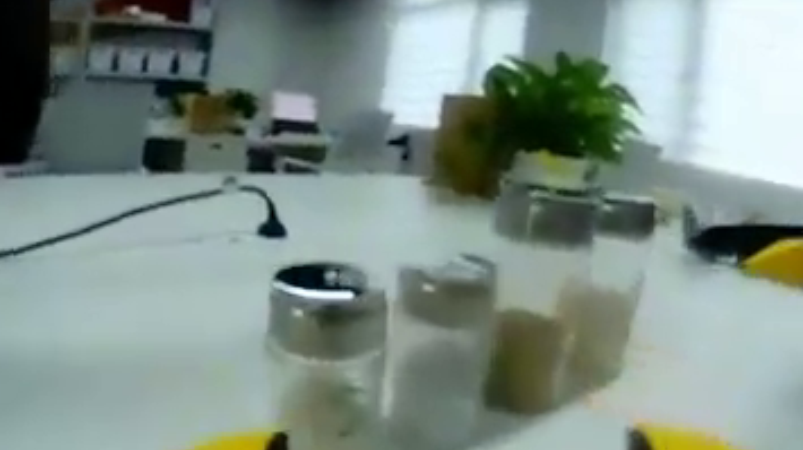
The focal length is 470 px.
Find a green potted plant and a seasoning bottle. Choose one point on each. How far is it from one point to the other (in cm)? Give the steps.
Green potted plant: pixel (562, 118), depth ≈ 97.3 cm
Seasoning bottle: pixel (329, 317), depth ≈ 14.7 cm
Offset across the image ≈ 36.6 cm
Depth offset = 97.3 - 14.7 = 82.6 cm
Distance = √(offset across the image² + depth offset²) = √(36.6² + 82.6²) = 90.3 cm
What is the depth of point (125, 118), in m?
1.407
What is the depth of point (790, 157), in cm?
187.4
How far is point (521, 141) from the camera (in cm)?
100.8
